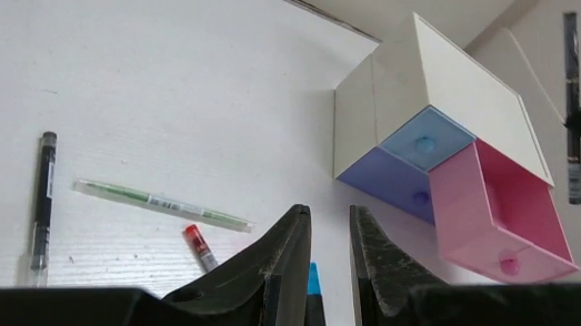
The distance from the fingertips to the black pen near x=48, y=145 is 28.2 centimeters.
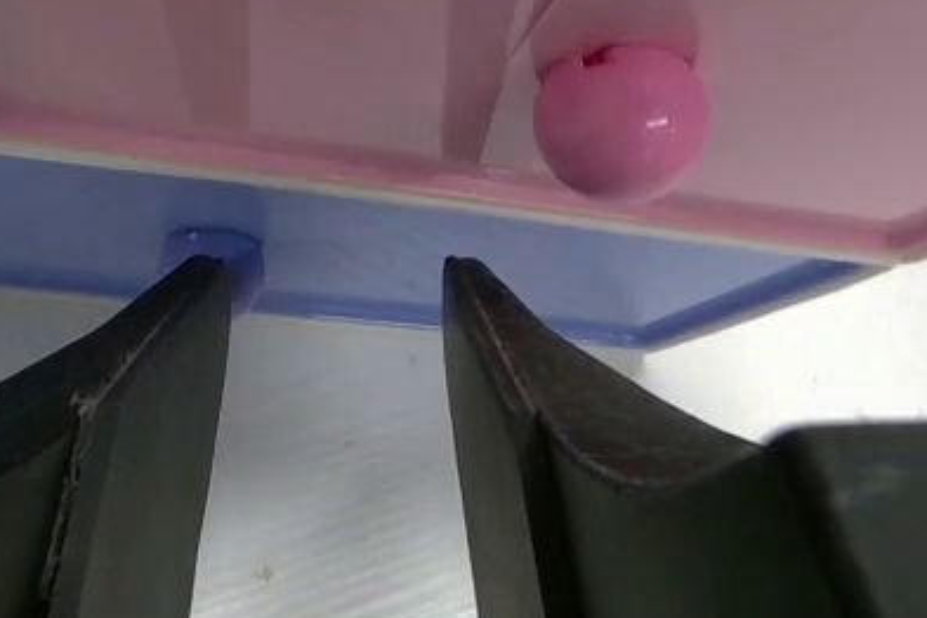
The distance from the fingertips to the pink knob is 6.7 centimeters.
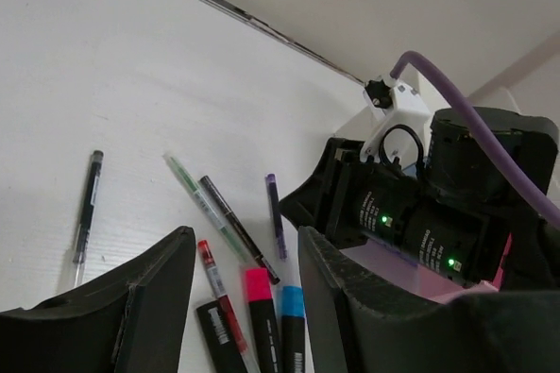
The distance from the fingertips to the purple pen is 31.3 centimeters.
